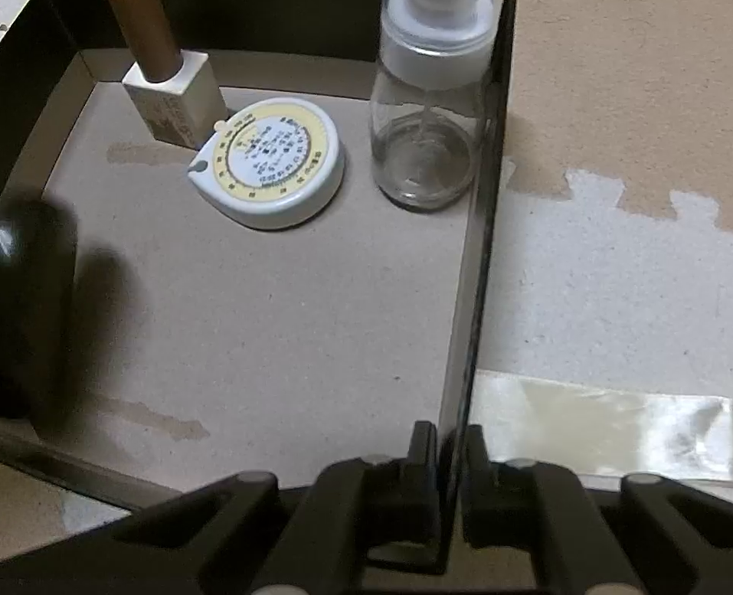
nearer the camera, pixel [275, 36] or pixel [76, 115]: pixel [275, 36]
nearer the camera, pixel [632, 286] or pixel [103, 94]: pixel [632, 286]
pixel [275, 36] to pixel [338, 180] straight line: 6.6 cm
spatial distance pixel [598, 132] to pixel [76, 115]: 24.8 cm
